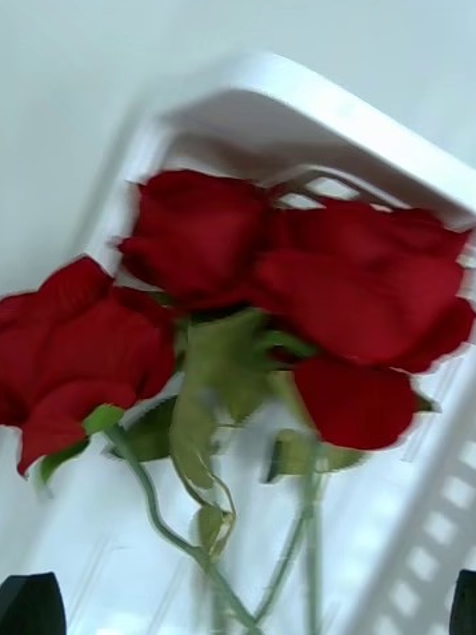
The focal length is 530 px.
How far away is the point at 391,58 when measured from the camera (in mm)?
302

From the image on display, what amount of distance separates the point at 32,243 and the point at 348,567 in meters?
0.275

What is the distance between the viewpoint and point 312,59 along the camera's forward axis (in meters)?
0.294

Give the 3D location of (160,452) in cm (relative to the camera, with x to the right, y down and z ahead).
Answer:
(-4.1, 7.2, 27.8)

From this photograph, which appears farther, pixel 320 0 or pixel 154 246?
pixel 320 0

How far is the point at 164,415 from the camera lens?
0.275 m

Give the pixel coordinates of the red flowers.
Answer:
(254, 288)

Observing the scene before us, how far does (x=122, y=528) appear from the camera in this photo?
1.000 ft

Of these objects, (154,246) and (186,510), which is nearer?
(154,246)

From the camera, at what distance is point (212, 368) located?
234mm

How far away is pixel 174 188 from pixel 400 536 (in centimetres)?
25.9

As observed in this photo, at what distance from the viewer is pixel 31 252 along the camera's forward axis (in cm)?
27.9

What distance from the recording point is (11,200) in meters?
0.274

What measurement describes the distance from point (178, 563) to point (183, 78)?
10.97 inches

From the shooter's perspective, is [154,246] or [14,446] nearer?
[154,246]

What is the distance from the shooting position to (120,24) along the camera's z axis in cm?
27.2

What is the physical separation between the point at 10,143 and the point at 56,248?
57 mm

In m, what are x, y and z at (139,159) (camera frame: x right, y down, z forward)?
(-0.042, -0.068, 0.227)
